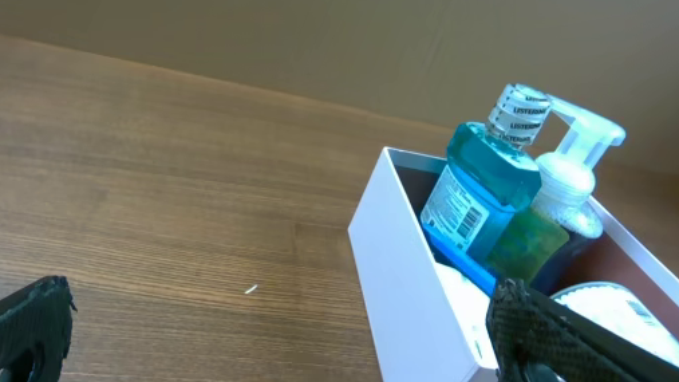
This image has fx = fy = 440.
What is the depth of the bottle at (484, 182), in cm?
31.4
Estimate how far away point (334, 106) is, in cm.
63.6
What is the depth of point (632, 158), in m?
0.727
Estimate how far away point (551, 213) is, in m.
0.316
